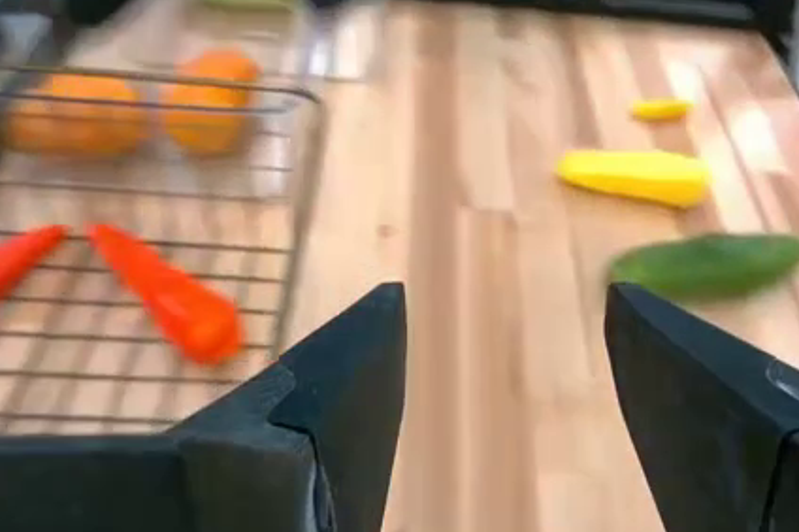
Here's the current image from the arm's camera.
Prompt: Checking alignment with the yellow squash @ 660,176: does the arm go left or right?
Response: The answer is right.

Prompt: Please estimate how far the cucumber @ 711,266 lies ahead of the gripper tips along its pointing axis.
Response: It's 30 centimeters.

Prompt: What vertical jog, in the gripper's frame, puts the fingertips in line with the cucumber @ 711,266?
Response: The gripper's vertical error to the cucumber @ 711,266, expressed in its own frame, is 13 centimeters down.

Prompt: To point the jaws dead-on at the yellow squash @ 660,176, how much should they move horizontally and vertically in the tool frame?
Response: The gripper should go 16 centimeters to the right and 9 centimeters down.

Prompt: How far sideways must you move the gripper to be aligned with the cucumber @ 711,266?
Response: Around 18 centimeters to the right.

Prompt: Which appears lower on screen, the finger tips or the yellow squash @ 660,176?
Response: The finger tips are lower in the photo.

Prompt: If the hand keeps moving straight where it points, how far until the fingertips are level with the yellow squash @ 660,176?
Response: 38 centimeters along the approach axis.

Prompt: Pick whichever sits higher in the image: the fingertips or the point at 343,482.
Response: In the image, the fingertips appear higher than the point at 343,482.

